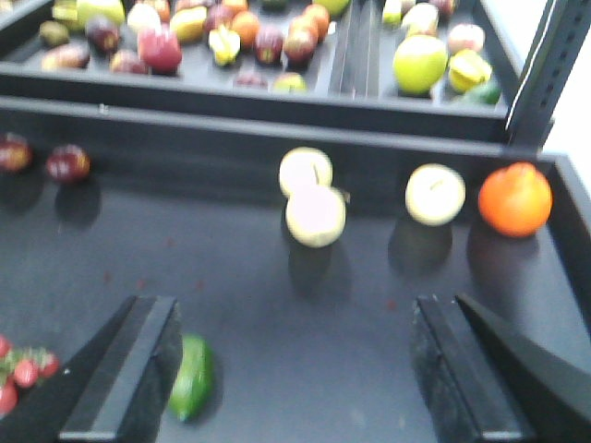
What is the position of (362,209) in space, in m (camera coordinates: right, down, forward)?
(0.104, 0.004, 0.704)

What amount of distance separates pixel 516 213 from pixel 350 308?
0.880 feet

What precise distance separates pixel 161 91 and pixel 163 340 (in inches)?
32.03

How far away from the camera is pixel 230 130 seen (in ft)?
2.45

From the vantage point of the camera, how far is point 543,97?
66.7cm

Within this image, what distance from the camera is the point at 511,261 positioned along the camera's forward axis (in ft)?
2.06

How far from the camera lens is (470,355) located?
3.67 inches

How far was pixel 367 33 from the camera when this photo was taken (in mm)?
1116

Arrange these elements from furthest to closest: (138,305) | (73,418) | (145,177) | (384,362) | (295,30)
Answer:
(295,30) > (145,177) > (384,362) > (138,305) > (73,418)

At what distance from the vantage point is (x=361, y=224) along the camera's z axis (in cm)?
67.8

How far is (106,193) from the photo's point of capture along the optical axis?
2.361 ft

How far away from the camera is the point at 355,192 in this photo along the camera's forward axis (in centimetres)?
73.3

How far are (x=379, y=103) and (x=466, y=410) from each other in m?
0.76

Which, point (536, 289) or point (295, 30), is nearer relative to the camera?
point (536, 289)

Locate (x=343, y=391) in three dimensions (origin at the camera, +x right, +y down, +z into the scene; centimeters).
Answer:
(5.1, 19.7, 48.5)

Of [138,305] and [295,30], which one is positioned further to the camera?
[295,30]

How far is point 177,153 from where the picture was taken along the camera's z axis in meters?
0.79

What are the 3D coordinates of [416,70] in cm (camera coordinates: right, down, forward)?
(24.5, -27.5, 92.2)

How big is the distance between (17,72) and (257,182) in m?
0.53

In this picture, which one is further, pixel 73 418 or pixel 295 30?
pixel 295 30

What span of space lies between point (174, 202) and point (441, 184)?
1.304ft

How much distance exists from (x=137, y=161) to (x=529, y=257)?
2.065 ft

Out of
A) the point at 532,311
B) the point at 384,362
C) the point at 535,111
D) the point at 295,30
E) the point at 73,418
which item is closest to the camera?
the point at 73,418
